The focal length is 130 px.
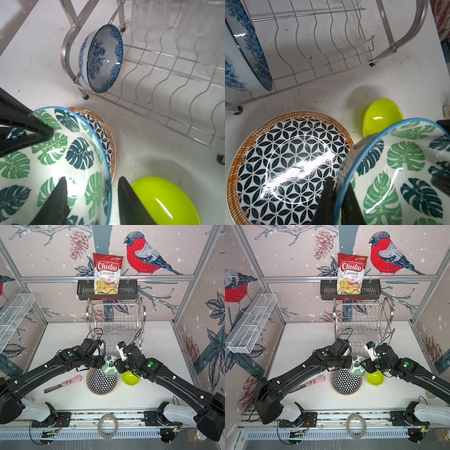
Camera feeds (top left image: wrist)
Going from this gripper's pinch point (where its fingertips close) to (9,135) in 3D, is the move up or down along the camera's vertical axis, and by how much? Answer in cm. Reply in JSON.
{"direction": "up", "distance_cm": 2.6}

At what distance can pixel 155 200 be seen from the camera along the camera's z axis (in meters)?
0.238

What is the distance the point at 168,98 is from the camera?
1.022 feet

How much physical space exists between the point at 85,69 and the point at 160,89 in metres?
0.192

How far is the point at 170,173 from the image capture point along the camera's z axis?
0.269 meters

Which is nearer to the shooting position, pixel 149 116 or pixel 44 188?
pixel 44 188

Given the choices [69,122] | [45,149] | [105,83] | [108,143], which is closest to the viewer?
[69,122]

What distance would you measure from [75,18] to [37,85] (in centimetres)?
26.4

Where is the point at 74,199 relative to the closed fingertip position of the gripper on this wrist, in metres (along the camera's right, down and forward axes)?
(-0.025, 0.039, 0.040)

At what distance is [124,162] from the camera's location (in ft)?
0.934

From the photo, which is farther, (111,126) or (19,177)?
(111,126)

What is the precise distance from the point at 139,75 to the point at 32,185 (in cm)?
30.9

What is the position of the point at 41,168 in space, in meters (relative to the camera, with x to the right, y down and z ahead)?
(-0.086, 0.062, 0.141)

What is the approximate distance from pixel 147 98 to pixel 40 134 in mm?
257

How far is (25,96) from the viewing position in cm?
38.3

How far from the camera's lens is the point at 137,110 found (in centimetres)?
31.4

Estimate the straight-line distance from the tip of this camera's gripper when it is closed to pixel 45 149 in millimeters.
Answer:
81

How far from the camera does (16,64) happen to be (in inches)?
17.16

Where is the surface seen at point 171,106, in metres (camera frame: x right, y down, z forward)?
(0.129, -0.013, 0.306)

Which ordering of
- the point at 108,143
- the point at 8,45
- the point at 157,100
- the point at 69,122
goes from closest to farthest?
the point at 69,122 < the point at 108,143 < the point at 157,100 < the point at 8,45

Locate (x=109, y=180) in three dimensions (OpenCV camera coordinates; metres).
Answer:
(-0.003, 0.045, 0.090)

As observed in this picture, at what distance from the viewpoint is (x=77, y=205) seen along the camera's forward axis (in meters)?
0.130

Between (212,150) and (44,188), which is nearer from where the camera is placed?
(44,188)

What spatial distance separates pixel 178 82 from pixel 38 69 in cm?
42.7

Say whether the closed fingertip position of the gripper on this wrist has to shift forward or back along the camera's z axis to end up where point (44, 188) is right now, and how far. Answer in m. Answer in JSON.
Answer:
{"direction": "forward", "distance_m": 0.045}

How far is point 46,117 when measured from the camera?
121 mm

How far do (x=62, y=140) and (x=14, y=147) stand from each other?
48 millimetres
